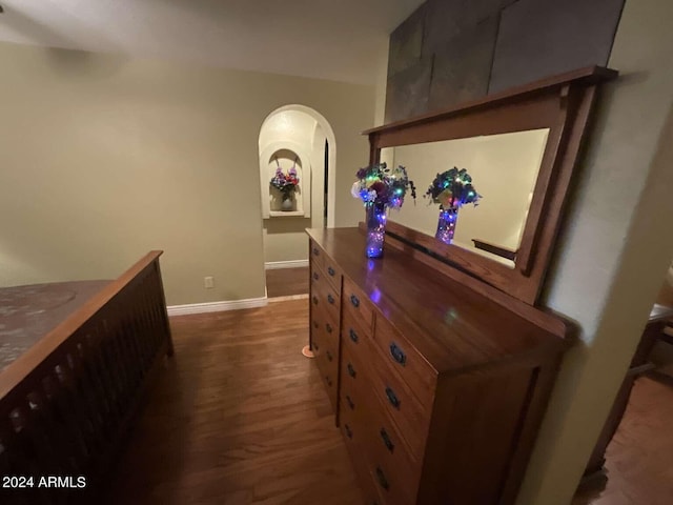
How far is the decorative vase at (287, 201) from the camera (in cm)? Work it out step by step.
Endpoints: (287, 191), (287, 211)
True span ≈ 30.4 cm
Span in the image = 211 - 191 = 20 px
Focal length ≈ 270 px
Depth = focal length · true span / span in the image = 270 · 30.4 / 20 = 410.4 cm
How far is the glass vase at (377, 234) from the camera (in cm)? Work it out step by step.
Endpoints: (376, 203), (375, 258)
True span ≈ 28.4 cm
Span in the image = √((376 - 375)² + (258 - 203)²) = 55 px
Depth = focal length · true span / span in the image = 270 · 28.4 / 55 = 139.4 cm
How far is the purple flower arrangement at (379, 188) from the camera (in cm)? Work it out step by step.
Endpoints: (351, 188), (415, 188)
True span ≈ 33.2 cm
Span in the image = 415 - 351 = 64 px
Depth = focal length · true span / span in the image = 270 · 33.2 / 64 = 140.1 cm
